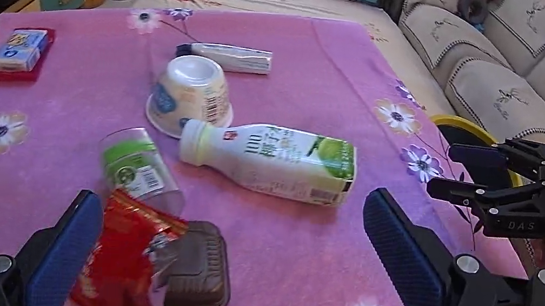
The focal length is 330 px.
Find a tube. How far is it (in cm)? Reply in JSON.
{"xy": [236, 59], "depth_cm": 41.9}
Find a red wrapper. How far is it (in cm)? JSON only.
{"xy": [113, 286], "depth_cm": 15.9}
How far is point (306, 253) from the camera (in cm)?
24.6
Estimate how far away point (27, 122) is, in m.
0.31
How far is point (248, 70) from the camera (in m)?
0.43
